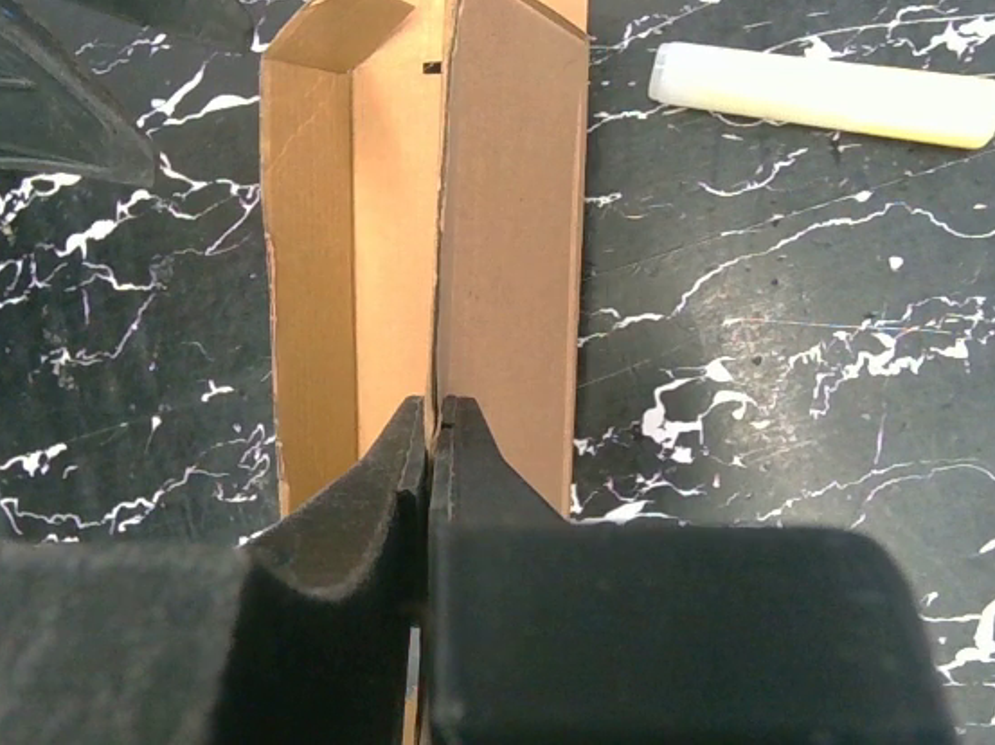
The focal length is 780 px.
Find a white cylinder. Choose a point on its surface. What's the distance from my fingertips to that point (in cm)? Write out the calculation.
Where the fingertips would meet: at (436, 413), depth ~ 14.9 cm
White cylinder: at (826, 94), depth ~ 27.7 cm
Ahead = object depth - fingertip depth = 27.7 - 14.9 = 12.8 cm
Right of the fingertips ~ 13.2 cm
Down from the fingertips ~ -9.9 cm
Straight-line distance = sqrt(ahead**2 + right**2 + down**2) = sqrt(12.8**2 + 13.2**2 + (-9.9)**2) = 20.9 cm
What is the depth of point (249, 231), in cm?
35.2
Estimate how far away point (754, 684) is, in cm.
3.0
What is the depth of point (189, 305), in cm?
35.8
